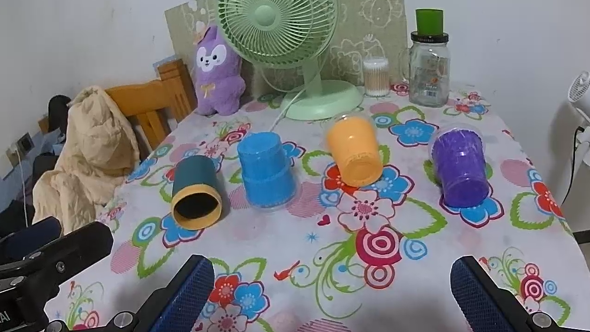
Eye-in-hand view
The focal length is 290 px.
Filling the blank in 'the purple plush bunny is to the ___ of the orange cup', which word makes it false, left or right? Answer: right
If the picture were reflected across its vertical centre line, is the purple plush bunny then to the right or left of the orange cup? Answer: right
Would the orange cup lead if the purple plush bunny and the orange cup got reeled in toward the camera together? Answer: yes
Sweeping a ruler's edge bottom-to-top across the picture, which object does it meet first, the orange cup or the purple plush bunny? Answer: the orange cup
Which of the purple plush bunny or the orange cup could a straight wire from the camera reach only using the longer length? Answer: the purple plush bunny
